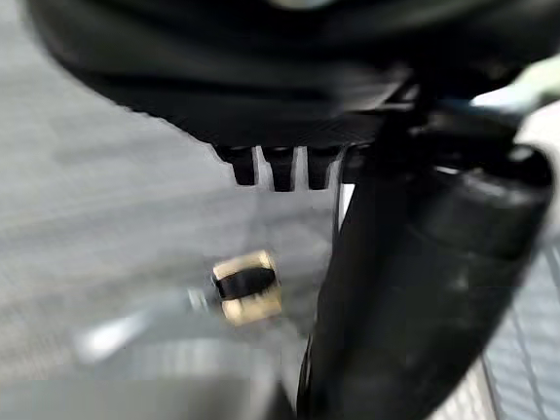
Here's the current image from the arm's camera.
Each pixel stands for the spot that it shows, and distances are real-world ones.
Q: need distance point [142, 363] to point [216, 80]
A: 10.0 centimeters
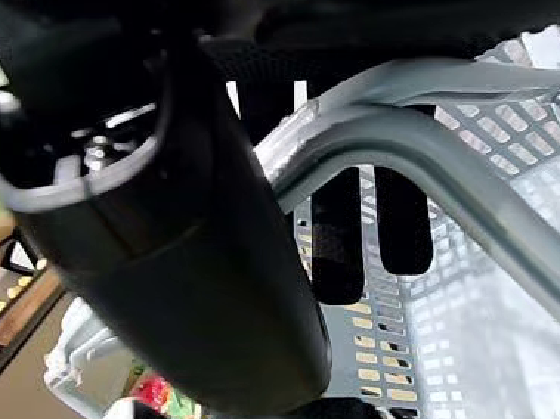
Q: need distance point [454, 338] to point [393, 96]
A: 32.0 centimeters
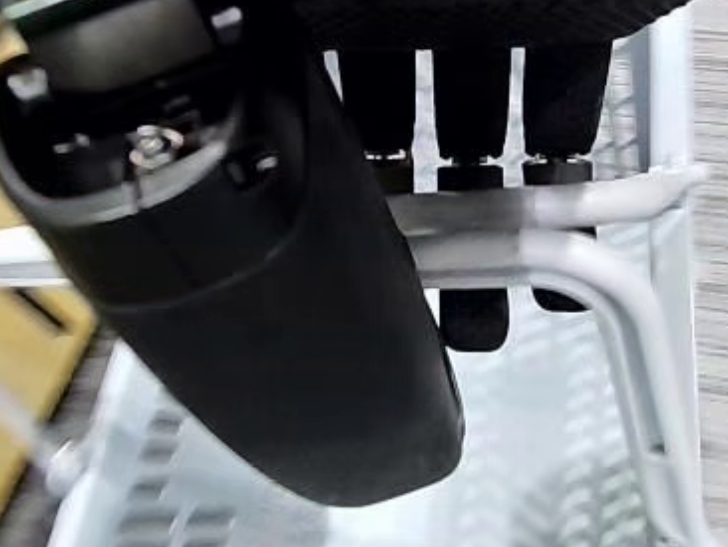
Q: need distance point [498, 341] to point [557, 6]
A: 8.6 centimeters
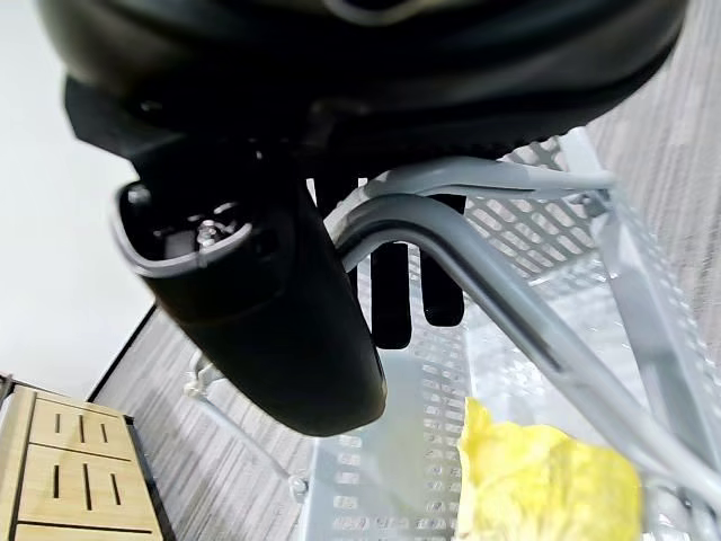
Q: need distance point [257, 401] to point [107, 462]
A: 181.8 centimeters
